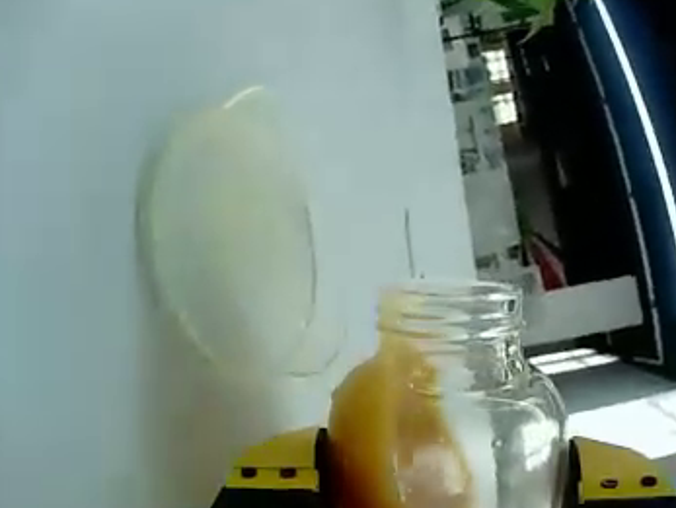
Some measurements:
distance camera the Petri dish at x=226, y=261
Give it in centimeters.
13.2 centimeters
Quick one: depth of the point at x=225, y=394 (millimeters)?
118 millimeters
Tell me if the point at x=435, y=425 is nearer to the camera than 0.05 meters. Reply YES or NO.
NO
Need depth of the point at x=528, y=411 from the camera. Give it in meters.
0.082 meters
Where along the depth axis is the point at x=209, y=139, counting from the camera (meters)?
0.129 meters
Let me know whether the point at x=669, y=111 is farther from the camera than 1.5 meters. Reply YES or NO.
YES
